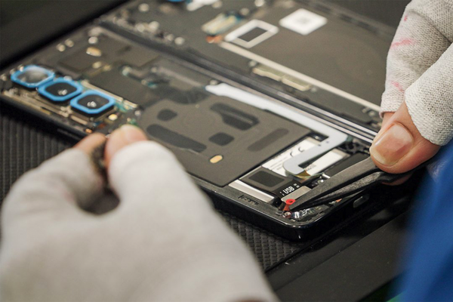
real length of the white sticker at (251,33) = 2 cm
physical length of the qr code sticker at (303,22) = 2 cm
distance camera to the white sticker at (251,33) = 45 cm
